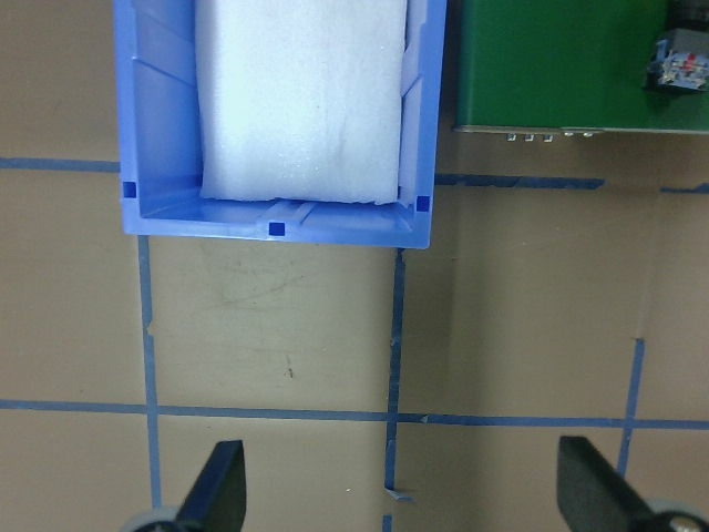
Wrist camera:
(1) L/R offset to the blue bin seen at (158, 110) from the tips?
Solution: Roughly 5.9 inches left.
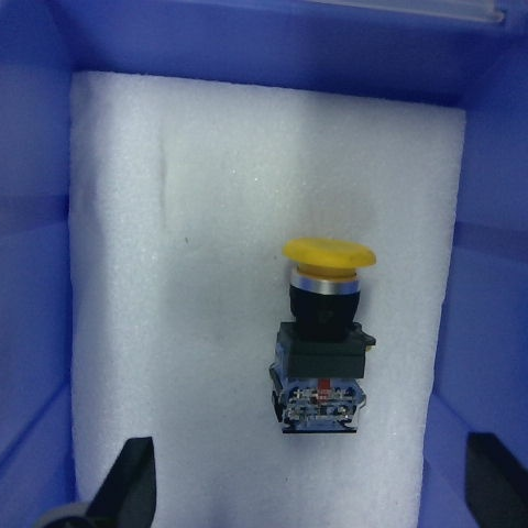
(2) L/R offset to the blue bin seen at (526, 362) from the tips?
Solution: Roughly 3.1 inches right.
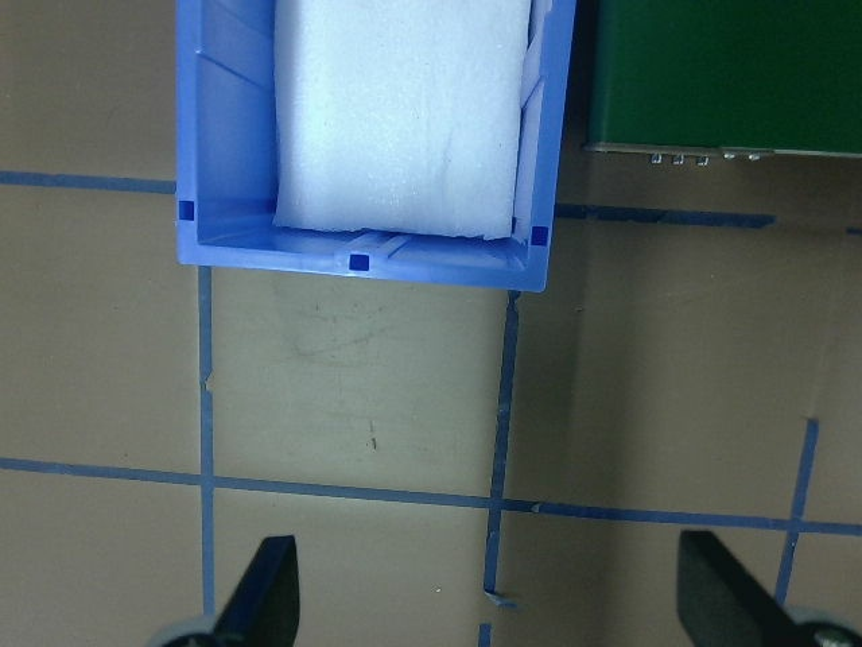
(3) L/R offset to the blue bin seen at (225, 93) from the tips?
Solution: Roughly 5.2 inches left.
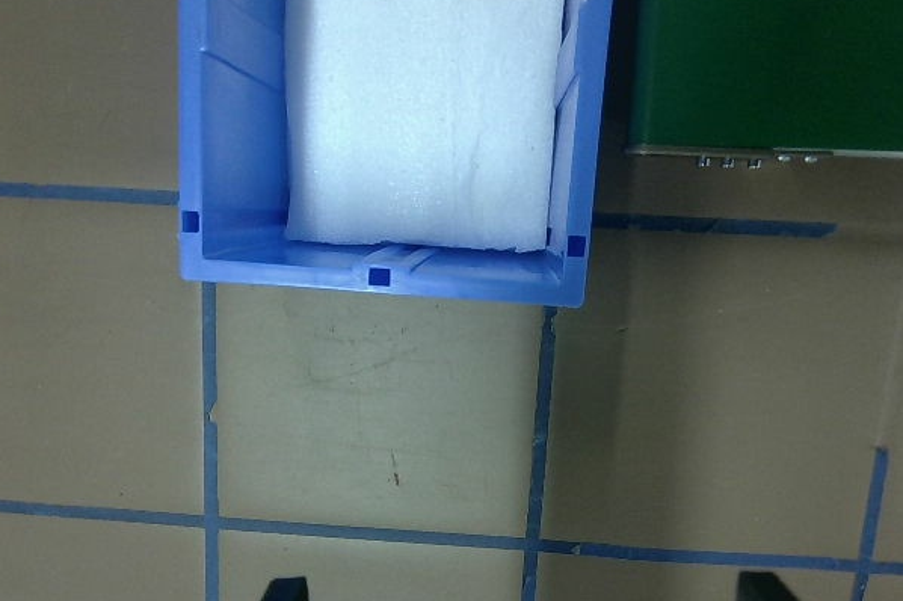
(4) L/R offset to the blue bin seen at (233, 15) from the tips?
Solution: Roughly 5.2 inches left.
